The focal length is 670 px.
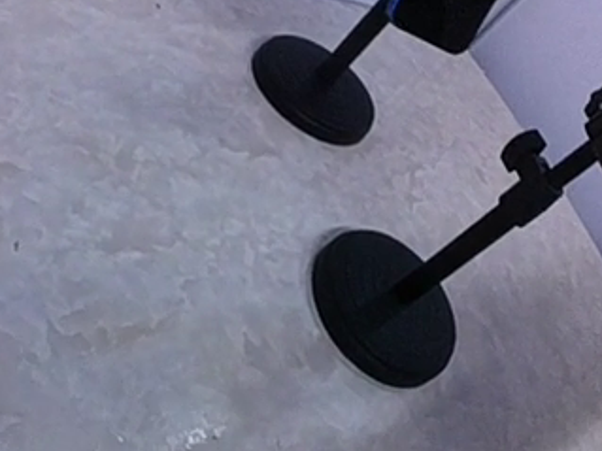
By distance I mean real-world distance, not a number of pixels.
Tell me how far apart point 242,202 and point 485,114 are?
42.4 cm

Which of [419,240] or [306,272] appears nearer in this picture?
[306,272]

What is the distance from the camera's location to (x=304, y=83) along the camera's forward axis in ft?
1.720

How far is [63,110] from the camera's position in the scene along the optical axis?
0.381 meters

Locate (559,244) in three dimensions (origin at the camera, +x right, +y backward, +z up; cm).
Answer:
(27.4, -67.3, -1.5)

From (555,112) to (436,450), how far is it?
0.596 meters

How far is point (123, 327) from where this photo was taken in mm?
319

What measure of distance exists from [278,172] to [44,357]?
0.738ft

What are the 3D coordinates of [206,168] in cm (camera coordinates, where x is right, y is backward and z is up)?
(-5.9, -42.1, 3.6)

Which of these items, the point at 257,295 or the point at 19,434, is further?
the point at 257,295

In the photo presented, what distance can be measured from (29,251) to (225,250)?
11.9 centimetres

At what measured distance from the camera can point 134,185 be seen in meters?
0.379

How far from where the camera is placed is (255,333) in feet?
1.202

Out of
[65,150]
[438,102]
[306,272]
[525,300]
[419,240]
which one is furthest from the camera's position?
[438,102]

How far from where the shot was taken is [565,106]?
83.6 cm

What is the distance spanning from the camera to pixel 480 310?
0.511 m

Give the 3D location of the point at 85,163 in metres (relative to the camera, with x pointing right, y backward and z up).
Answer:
(-0.122, -0.367, 0.037)

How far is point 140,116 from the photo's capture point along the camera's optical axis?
0.416 metres

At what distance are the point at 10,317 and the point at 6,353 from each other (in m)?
0.019

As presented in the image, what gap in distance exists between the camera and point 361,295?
0.412 meters

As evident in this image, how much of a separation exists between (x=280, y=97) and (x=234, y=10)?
11.5cm

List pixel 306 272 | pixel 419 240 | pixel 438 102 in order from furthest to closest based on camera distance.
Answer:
1. pixel 438 102
2. pixel 419 240
3. pixel 306 272
